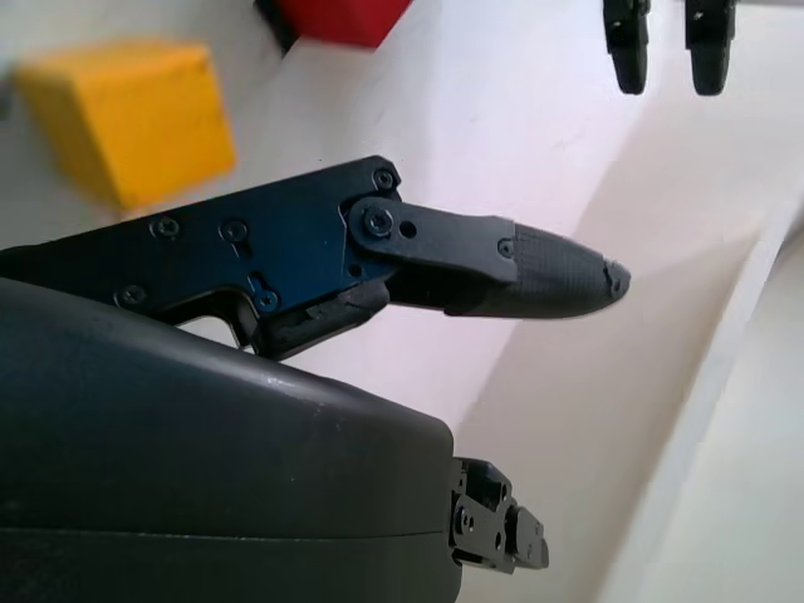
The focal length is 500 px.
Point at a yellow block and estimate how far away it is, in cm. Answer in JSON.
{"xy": [127, 116], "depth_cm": 16.1}
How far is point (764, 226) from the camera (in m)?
0.768
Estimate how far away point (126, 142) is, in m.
0.164
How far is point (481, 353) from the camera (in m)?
0.703
